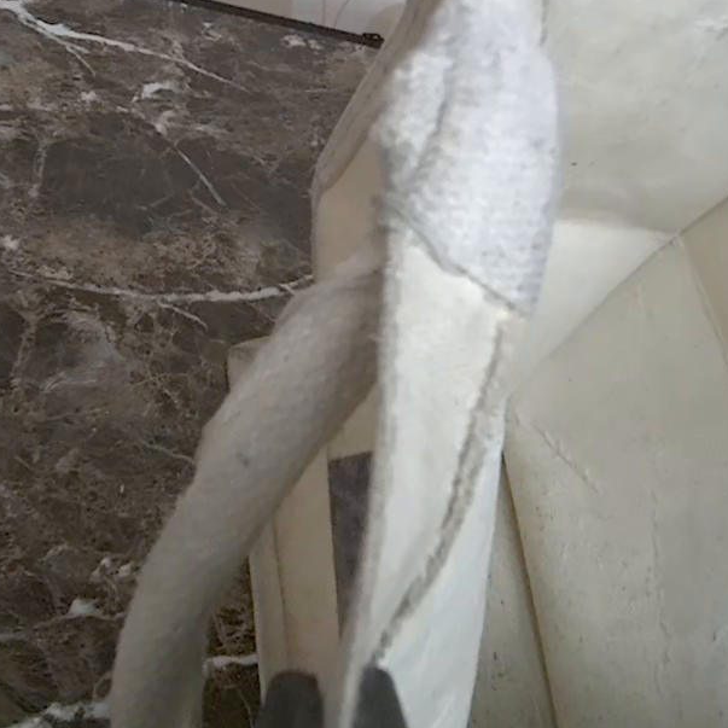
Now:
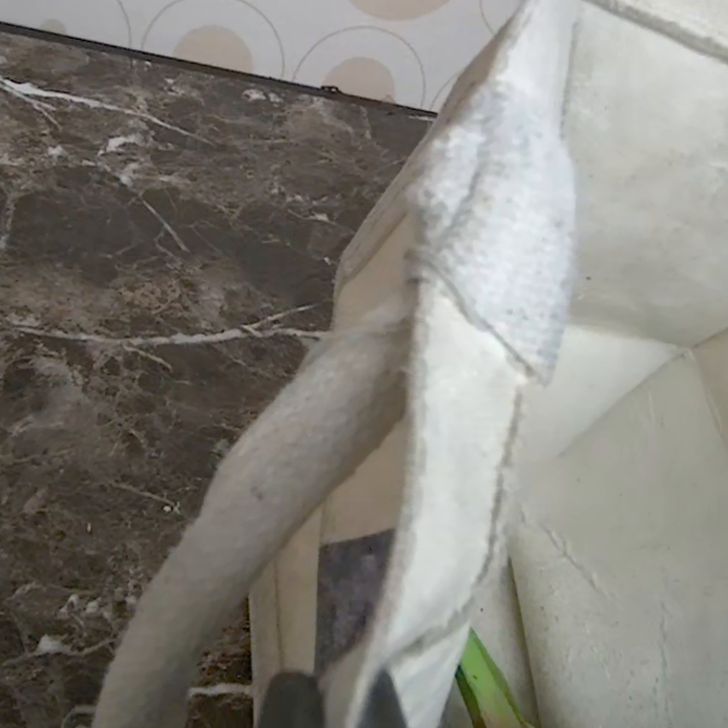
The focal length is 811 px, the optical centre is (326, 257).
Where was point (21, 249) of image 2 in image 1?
[52, 198]
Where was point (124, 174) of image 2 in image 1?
[159, 122]
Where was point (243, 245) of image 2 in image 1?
[281, 200]
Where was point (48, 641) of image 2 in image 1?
[80, 604]
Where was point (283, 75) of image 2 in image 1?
[324, 21]
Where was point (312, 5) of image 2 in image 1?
out of view
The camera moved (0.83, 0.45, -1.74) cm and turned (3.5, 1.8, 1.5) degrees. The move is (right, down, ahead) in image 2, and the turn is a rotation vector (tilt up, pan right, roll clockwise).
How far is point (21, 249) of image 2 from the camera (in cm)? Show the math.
Match in image 1: (52, 198)
Lens distortion: small
Corrected for the turn = (52, 198) rotated by (-3.5, -1.8, -1.5) degrees = (23, 255)
Disparity in y = 255 − 249 = 6 px, too small to triangulate
Depth by eye ≈ 41.6 cm
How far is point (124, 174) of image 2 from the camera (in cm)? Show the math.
Match in image 1: (159, 122)
Lens distortion: small, but non-square pixels can throw off triangulation
Depth by eye ≈ 47.0 cm
